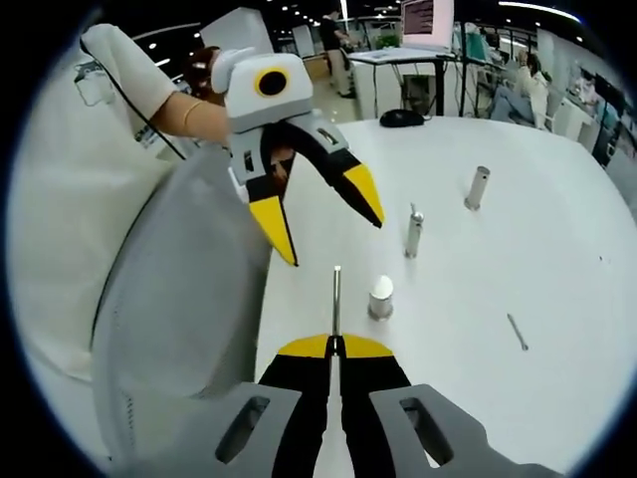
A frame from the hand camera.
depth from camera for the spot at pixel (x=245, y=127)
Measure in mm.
153 millimeters
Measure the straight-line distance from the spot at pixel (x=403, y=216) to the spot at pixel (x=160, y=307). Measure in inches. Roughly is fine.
13 inches
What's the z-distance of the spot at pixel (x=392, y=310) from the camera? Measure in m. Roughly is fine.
0.20 meters
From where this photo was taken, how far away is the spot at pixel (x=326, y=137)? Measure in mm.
163 millimeters
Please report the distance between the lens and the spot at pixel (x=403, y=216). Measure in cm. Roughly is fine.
27 centimeters
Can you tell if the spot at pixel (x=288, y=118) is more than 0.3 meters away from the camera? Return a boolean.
False
